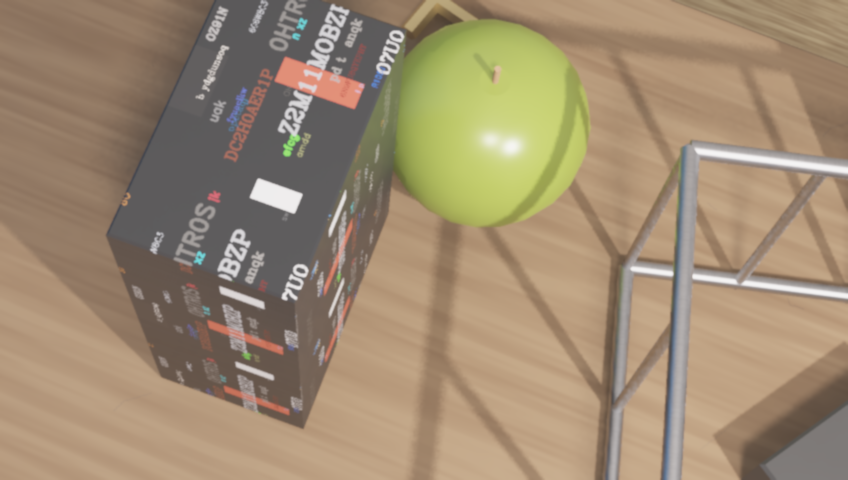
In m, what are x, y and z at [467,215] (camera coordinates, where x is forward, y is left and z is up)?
(0.594, -0.017, 0.009)

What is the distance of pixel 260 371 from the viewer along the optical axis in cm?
54.1

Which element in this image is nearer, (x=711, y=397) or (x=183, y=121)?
(x=183, y=121)

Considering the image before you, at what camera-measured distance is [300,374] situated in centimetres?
52.8

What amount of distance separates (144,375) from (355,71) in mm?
187

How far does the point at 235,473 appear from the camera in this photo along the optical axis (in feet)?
1.950

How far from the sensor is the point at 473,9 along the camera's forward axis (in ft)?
2.198

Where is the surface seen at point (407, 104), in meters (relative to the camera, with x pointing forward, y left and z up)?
(0.584, 0.006, 0.051)

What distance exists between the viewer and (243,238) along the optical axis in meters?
0.457

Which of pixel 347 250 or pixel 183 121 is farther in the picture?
pixel 347 250

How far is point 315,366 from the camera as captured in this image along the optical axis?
22.24 inches

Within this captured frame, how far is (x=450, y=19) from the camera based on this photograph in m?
0.663

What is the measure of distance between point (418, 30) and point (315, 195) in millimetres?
213

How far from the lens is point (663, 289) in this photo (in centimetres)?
63.0

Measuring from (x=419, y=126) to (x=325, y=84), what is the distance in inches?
4.23

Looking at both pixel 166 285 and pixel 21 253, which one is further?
pixel 21 253

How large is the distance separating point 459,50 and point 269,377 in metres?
0.143
